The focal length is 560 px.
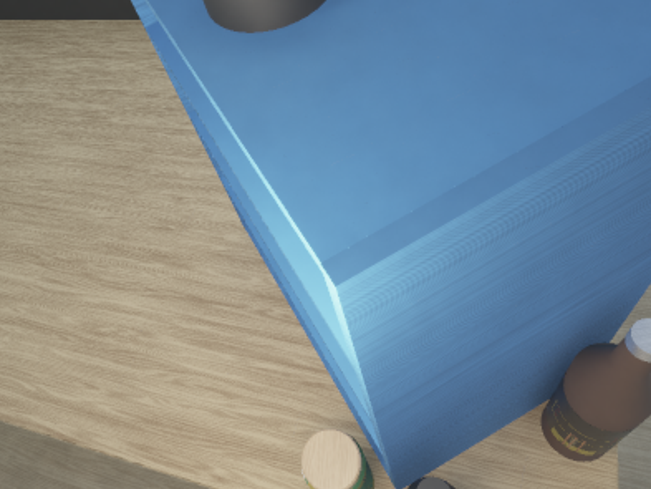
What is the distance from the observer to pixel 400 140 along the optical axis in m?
0.278

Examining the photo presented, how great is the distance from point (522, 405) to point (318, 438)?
0.806 ft

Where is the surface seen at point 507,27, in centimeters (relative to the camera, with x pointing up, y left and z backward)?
(11.6, -9.6, -30.6)

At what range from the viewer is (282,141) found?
0.949ft

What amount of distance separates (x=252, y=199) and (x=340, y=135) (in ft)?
0.579

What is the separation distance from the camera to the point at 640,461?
1441 mm

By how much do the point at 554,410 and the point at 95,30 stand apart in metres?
1.274

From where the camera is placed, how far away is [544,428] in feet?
2.414

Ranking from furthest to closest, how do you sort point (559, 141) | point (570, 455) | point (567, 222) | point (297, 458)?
point (297, 458), point (570, 455), point (567, 222), point (559, 141)

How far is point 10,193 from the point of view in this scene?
1.088 meters

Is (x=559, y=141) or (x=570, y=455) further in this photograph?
(x=570, y=455)

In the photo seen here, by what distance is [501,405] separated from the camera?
0.634 m

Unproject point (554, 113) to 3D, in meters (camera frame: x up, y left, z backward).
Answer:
(0.062, -0.105, -0.273)

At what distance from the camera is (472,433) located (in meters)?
0.680

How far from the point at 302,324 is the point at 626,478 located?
1.013 m

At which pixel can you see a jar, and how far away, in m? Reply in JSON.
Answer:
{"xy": [337, 469], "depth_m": 0.612}

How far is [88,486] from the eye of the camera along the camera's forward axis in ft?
5.140

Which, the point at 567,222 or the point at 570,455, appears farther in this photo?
the point at 570,455
